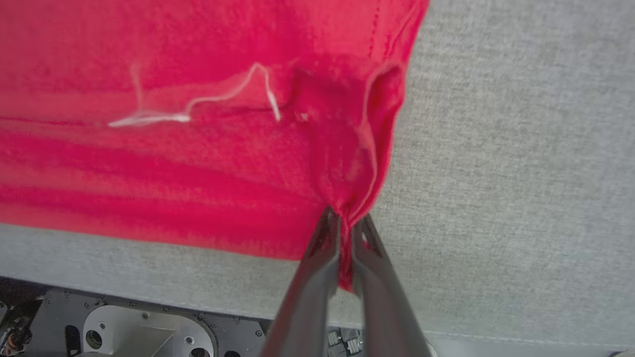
Operator: depth from camera for pixel (522, 66)
Give it in mm. Tell me briefly.
Robot: Estimated at 90 millimetres.
Operator: Along the viewing direction, how far away is pixel (578, 40)? Give it in mm. Tell me briefly.
Robot: Roughly 88 millimetres.
Operator: Distance of pixel (153, 231) from camera < 260 millimetres? Yes or no?
Robot: yes
Operator: Please tell me the depth of pixel (182, 247) as seen from the camera. Give it in mm. Tell me briefly.
Robot: 117 millimetres or so.
Operator: In this picture, how far from the camera is pixel (163, 177)? Give it in mm. Tell me briefly.
Robot: Looks like 106 millimetres.
